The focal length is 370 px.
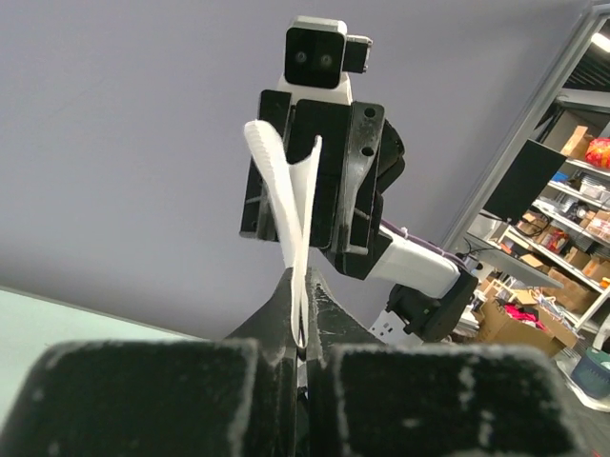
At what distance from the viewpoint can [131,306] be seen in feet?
2.751

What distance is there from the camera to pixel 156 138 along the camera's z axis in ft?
2.292

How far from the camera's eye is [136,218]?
0.758 metres

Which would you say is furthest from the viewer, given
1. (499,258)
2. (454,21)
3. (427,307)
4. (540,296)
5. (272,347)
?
(540,296)

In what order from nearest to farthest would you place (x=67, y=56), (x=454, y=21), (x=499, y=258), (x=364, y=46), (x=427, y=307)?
(x=364, y=46)
(x=427, y=307)
(x=67, y=56)
(x=454, y=21)
(x=499, y=258)

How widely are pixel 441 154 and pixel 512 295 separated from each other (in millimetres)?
3284

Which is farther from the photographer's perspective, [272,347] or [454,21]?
[454,21]

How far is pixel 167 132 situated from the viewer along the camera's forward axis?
2.284ft

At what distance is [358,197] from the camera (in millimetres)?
249

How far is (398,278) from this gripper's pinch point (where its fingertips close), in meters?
0.325

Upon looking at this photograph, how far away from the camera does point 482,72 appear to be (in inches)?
28.51

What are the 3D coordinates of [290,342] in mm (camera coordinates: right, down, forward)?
(-4, 24, 79)

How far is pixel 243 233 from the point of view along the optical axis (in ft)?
0.829

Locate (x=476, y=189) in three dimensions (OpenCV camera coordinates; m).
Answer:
(0.375, -0.092, 0.828)

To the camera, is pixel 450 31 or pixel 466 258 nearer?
pixel 450 31

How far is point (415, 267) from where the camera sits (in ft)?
1.514

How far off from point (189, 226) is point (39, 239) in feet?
0.983

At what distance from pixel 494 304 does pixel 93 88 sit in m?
3.392

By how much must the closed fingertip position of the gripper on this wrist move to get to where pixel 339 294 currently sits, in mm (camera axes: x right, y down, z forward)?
(78, 135, 749)

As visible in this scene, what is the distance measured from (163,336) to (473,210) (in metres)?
0.734

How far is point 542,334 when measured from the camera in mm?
3101

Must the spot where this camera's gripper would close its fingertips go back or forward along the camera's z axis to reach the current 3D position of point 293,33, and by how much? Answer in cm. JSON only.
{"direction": "forward", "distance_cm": 10.0}

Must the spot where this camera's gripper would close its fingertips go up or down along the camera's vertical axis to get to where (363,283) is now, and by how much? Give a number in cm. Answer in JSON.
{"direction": "down", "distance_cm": 10.7}

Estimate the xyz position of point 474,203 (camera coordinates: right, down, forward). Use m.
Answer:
(0.371, -0.063, 0.830)

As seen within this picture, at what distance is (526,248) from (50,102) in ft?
15.290

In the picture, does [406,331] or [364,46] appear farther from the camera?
[406,331]

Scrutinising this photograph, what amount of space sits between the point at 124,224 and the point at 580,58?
977mm
